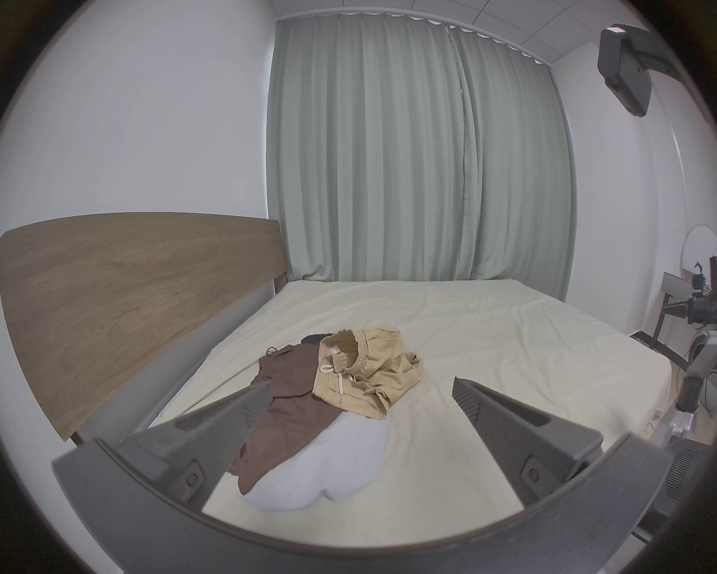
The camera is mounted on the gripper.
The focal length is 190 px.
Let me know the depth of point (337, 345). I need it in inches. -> It's roughly 21.9 in from the lens.
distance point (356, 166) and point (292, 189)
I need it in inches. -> My estimate is 19.4 in.
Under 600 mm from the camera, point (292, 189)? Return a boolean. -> false
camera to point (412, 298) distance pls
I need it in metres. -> I'd say 1.093 m.
